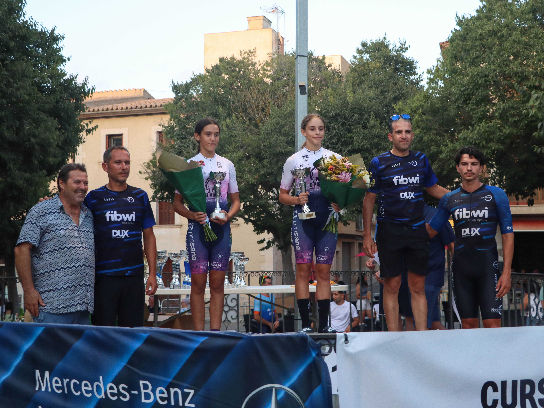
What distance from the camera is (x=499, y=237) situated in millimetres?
27543

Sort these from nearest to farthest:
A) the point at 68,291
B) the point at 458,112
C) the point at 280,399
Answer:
the point at 280,399, the point at 68,291, the point at 458,112

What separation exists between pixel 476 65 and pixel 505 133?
2.64 m

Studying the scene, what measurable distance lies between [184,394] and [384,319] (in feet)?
19.0

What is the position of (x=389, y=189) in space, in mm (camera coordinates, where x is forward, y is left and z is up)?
(4855, -992, 123)

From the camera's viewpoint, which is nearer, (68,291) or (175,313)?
(68,291)

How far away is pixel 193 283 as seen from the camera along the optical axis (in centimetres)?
503

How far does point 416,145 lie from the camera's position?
21.7m

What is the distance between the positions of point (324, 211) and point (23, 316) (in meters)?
6.16

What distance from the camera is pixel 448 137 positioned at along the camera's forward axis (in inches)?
839

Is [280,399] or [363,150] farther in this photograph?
[363,150]

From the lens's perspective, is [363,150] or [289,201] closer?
[289,201]

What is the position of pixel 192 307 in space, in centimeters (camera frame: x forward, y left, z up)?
(511, 72, -92)

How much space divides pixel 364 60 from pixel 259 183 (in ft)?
35.2

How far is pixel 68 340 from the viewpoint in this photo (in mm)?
3331

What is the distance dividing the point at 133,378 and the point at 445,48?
71.0 ft

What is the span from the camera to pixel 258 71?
1082 inches

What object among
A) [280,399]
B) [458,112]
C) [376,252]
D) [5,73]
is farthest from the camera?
[458,112]

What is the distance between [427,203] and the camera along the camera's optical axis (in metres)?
21.3

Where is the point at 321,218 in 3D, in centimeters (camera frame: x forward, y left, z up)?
(501, -43, -13)

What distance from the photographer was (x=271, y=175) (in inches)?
950

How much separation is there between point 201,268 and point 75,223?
3.69 feet

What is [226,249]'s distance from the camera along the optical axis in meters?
5.05
